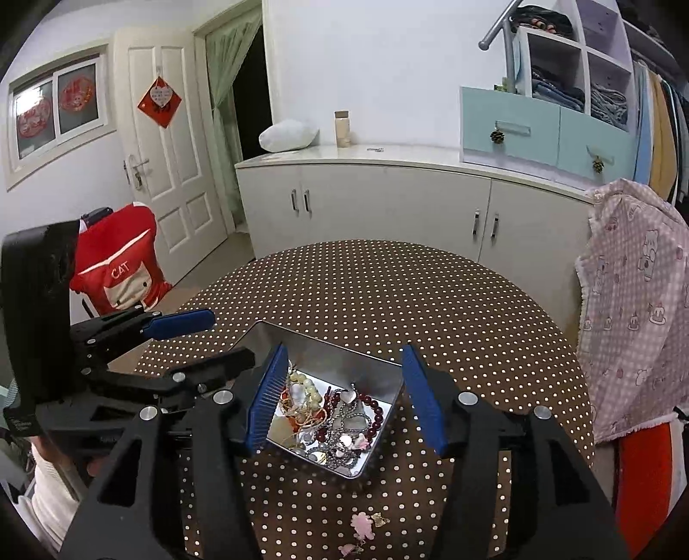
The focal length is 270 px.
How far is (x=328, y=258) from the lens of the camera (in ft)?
1.453

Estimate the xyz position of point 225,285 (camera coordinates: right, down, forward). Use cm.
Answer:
(-19.1, 0.8, 40.2)

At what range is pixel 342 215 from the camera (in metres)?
1.058

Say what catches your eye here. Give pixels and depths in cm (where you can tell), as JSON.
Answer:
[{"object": "red-covered chair", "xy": [116, 267], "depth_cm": 69.1}, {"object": "gold charm", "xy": [379, 521]}]

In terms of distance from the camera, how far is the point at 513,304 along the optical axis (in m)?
0.311

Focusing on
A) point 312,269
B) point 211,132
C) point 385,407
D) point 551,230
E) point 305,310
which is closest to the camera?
point 385,407

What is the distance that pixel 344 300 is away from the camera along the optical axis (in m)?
0.353

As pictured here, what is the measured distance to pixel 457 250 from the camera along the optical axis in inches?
35.90

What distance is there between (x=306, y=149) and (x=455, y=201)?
0.860 meters

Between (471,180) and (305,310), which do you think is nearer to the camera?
(305,310)

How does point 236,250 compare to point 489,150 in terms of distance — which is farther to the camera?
point 236,250

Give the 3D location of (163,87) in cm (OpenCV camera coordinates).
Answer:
(-125.9, -135.2, 115.8)

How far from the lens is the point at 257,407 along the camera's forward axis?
75 mm

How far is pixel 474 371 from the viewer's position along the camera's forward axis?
0.240 m

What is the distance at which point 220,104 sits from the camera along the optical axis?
1768 millimetres

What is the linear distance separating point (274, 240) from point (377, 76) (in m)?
1.010

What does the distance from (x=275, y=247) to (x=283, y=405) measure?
3.888 ft

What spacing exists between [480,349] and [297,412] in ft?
0.671
